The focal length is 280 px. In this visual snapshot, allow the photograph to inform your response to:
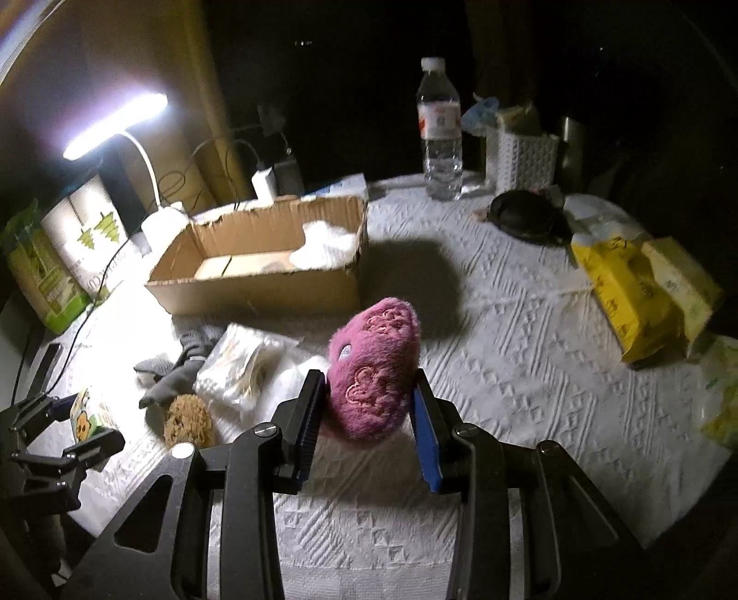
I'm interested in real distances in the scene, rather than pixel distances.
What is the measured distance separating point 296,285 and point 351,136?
48.0 centimetres

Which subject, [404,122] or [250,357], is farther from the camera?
[404,122]

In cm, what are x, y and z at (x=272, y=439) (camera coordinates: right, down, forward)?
(-2.6, 3.9, 7.1)

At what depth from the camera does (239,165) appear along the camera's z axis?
570 millimetres

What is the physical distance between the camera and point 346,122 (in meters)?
0.54

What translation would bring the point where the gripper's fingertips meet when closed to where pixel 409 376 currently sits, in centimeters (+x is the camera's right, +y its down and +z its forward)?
(1.7, -0.6, -1.8)

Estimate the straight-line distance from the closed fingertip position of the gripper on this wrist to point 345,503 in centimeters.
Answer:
10.6

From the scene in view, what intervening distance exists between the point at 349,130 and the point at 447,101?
307 mm

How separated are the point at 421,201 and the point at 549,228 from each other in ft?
0.66

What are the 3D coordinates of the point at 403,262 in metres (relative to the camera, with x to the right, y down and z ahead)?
(0.044, -0.044, 0.322)

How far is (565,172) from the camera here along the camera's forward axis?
0.35 metres

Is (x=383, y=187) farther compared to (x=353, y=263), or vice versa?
(x=383, y=187)

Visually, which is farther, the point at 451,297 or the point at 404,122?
the point at 404,122

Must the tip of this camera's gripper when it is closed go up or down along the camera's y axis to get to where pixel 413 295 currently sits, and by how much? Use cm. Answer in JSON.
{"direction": "up", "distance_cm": 4.3}

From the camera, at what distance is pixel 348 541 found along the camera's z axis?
13.8cm

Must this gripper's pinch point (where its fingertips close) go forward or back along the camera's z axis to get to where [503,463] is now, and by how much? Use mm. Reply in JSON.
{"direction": "back", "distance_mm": 71}

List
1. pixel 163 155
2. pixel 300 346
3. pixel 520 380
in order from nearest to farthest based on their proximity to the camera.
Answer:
pixel 520 380 → pixel 300 346 → pixel 163 155

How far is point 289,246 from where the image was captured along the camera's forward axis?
359 millimetres

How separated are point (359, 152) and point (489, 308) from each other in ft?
1.63

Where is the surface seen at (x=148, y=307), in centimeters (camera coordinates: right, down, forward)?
(-32.2, 0.8, 33.3)

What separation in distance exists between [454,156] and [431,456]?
1.318 ft

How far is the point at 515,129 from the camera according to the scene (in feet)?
1.04

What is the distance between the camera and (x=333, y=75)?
462mm

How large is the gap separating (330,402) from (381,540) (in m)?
0.12

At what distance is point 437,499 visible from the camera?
0.15 meters

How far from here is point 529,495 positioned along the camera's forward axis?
5.3cm

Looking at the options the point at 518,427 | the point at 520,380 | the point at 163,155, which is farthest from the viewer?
the point at 163,155
